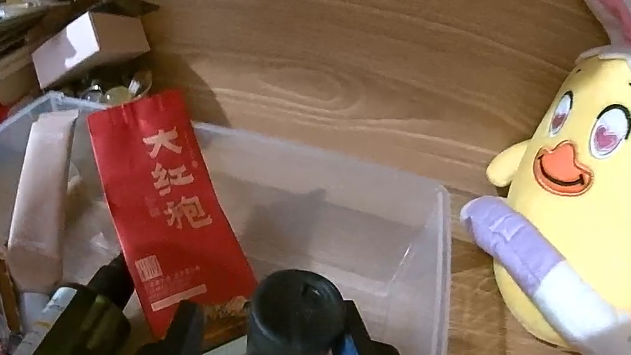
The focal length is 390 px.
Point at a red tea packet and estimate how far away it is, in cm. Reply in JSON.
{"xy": [171, 201], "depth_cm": 19.0}
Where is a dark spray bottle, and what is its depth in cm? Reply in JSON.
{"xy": [77, 327], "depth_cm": 14.6}
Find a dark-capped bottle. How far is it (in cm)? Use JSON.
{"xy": [288, 346], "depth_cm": 9.7}
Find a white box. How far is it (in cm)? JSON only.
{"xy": [68, 50], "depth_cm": 24.9}
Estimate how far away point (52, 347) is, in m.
0.135
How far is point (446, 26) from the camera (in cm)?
22.4
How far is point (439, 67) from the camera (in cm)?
24.5
